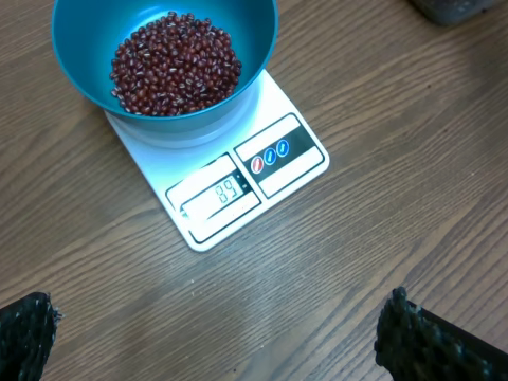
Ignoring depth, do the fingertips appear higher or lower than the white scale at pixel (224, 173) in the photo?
Lower
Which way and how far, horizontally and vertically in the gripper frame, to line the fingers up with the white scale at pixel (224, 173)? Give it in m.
0.002 meters right, then 0.050 meters down
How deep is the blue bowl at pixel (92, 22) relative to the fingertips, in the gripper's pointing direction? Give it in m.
About 0.251 meters
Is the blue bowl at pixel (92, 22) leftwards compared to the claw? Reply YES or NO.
YES
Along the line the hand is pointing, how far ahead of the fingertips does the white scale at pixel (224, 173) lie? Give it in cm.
About 21.6 centimeters
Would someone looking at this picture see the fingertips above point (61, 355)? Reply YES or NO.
YES
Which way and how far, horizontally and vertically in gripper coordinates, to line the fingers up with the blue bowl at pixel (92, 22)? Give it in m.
0.110 meters left, then 0.073 meters up
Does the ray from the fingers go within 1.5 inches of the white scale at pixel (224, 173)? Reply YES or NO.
NO
